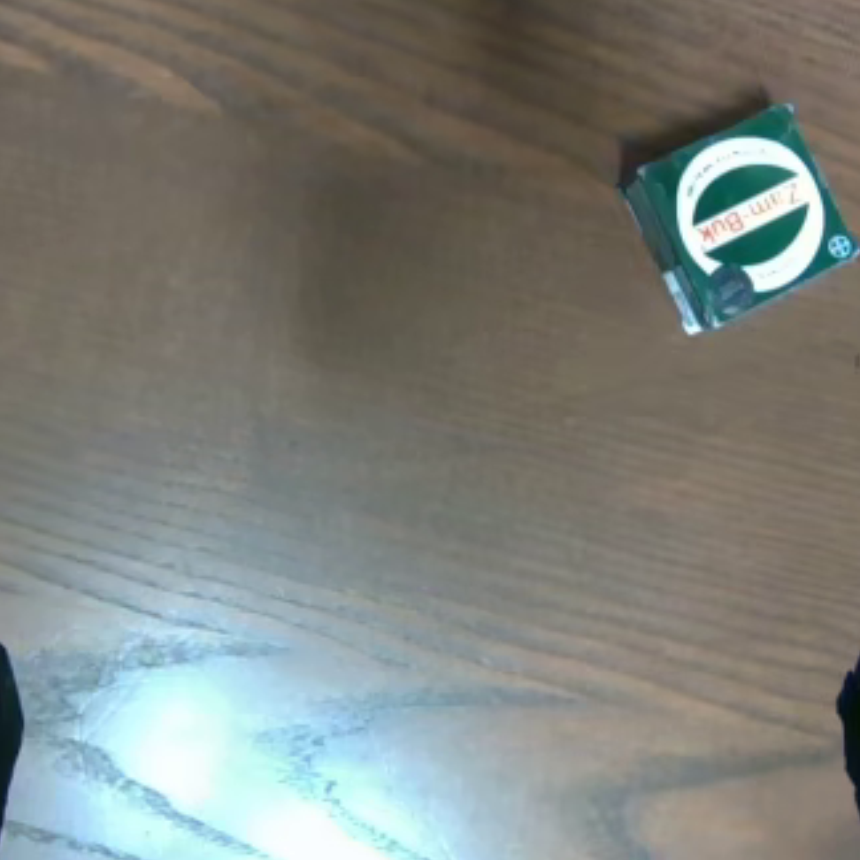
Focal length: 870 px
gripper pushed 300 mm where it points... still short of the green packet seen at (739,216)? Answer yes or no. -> No.
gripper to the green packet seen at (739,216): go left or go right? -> Right.
